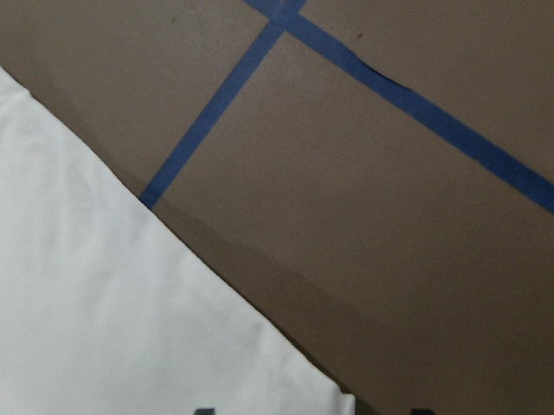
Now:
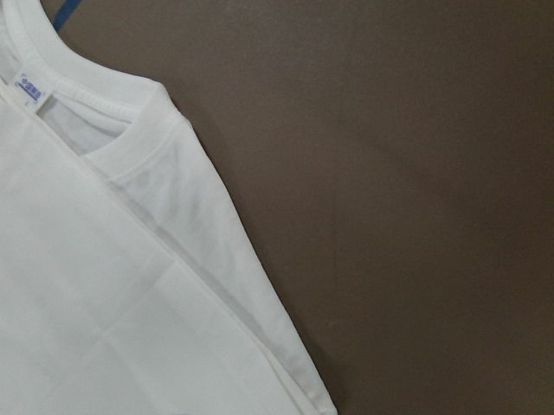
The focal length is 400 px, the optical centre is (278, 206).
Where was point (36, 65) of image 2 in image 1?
out of view
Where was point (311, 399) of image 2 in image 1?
out of view
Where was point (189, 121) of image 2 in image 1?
out of view
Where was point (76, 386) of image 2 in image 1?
out of view
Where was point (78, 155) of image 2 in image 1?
out of view
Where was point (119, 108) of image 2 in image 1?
out of view
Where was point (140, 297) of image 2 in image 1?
out of view
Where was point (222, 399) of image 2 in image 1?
out of view
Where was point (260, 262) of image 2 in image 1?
out of view
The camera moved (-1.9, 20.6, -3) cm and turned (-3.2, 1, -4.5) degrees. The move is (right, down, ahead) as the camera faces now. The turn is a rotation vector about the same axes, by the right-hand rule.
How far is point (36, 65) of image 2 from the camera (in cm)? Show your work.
Match in image 1: out of view, so can't triangulate
Estimated depth ~ 25.1 cm
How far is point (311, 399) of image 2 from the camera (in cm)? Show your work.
Match in image 1: out of view, so can't triangulate
Estimated depth ~ 19.5 cm
